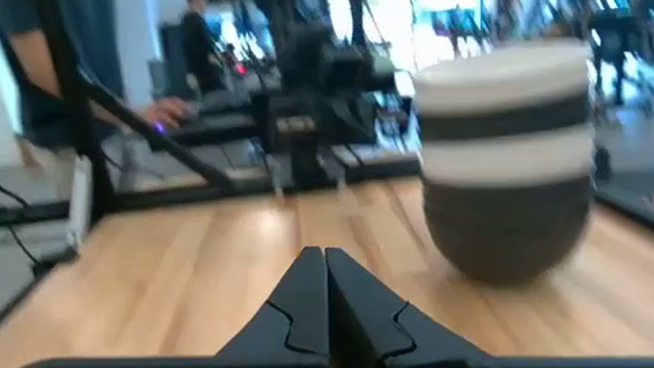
Input: I'm trying to tell which is farther from the camera, the spot at <421, 333> or the spot at <64, 328>.
Output: spot at <64, 328>
Input: Distance of the spot at <282, 66> from the lens? [cm] Digits only.
Output: 59.4
Input: Tell me the distance between the camera and the spot at <305, 290>. [cm] Digits only.
Output: 8.0
Input: From the camera, how far is the spot at <98, 280>? [cm] Digits only.
Output: 52.0
Input: How far does the camera sit from the spot at <69, 282>? [cm] Digits only.
Output: 52.1
Input: Estimate depth: the spot at <467, 232>. [cm] Digits only.
Output: 40.6
